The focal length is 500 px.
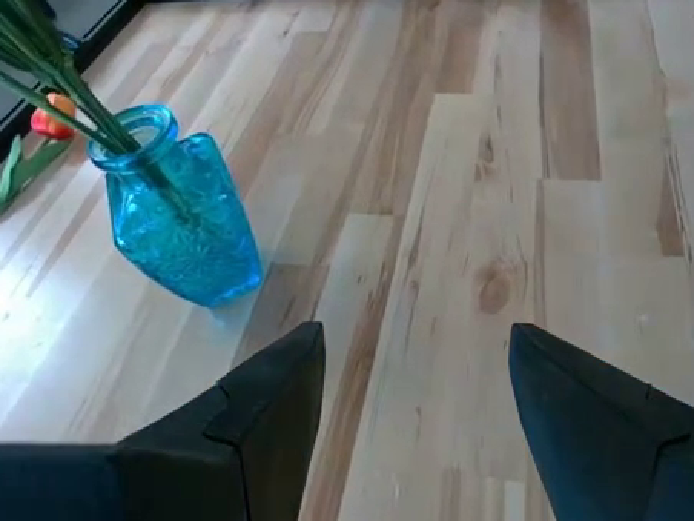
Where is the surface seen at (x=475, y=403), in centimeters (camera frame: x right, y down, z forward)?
(7.0, 7.8, 26.6)

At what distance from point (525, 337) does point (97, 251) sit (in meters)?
0.38

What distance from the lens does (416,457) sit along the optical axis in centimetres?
25.6

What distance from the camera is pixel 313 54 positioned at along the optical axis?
514 mm

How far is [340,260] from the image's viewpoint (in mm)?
345

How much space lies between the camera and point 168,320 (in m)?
0.34

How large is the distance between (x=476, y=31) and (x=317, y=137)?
0.20 meters

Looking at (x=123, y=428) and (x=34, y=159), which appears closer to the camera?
(x=123, y=428)

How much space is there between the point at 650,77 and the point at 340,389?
1.167ft

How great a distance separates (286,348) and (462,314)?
0.738 ft

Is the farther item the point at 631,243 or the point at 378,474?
the point at 631,243

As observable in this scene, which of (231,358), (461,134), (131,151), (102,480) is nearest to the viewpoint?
(102,480)

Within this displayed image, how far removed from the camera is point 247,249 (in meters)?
0.31

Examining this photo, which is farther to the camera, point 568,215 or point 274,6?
point 274,6

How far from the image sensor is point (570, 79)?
0.41 metres

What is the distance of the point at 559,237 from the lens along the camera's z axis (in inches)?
12.52

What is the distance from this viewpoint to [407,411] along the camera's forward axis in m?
0.27

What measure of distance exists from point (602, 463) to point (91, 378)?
0.33 metres

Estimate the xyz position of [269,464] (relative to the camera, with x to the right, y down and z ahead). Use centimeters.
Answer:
(-1.0, 2.8, 6.8)

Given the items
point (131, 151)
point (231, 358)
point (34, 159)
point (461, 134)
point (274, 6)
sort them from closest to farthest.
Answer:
1. point (131, 151)
2. point (231, 358)
3. point (461, 134)
4. point (34, 159)
5. point (274, 6)

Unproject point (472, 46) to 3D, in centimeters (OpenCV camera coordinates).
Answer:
(12.0, -20.5, 46.9)

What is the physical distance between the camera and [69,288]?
0.38 m

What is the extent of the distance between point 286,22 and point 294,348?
0.56m
